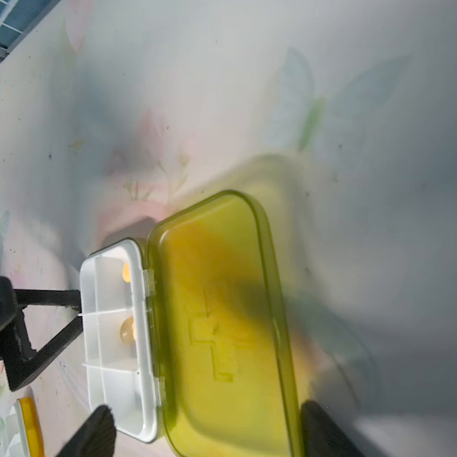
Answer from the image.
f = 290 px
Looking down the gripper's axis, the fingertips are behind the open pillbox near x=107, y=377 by 42 millimetres.
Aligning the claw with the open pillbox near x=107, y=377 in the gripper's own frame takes 48 millimetres to the left and 32 millimetres down.
